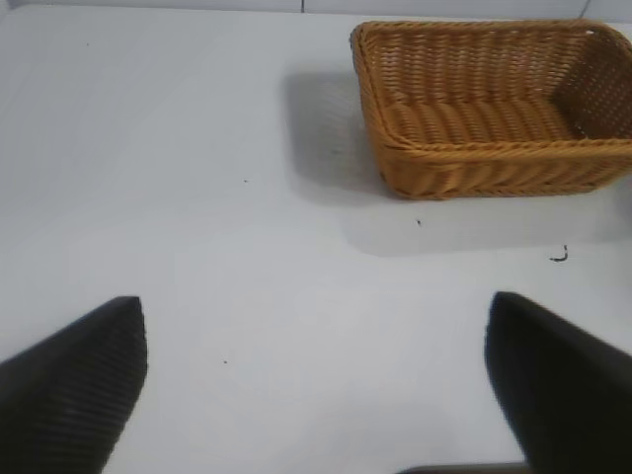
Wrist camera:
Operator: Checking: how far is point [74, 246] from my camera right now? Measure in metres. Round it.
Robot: 0.39 m
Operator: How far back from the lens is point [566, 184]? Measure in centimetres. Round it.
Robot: 44 cm
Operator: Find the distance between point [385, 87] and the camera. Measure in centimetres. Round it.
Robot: 50 cm
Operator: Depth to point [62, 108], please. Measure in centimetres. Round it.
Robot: 48 cm
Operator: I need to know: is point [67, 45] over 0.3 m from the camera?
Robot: yes
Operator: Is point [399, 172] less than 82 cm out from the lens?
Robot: yes
